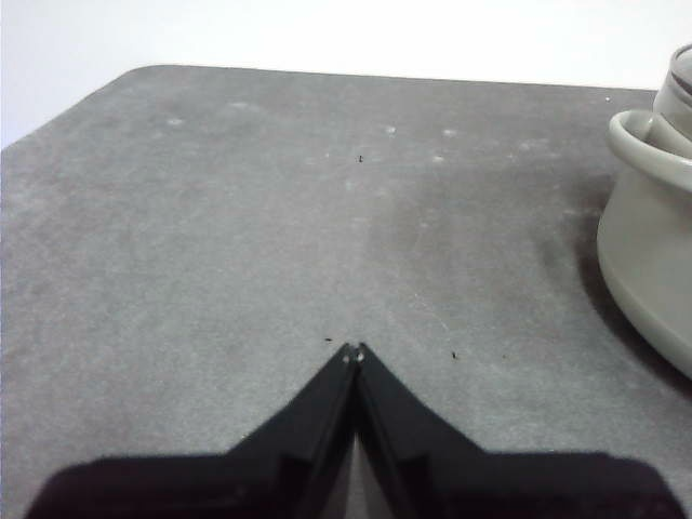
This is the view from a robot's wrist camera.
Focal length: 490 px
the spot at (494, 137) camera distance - 529 millimeters
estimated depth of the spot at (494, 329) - 295 millimeters
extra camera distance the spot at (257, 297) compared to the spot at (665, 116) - 52 millimeters
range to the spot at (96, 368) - 262 millimeters
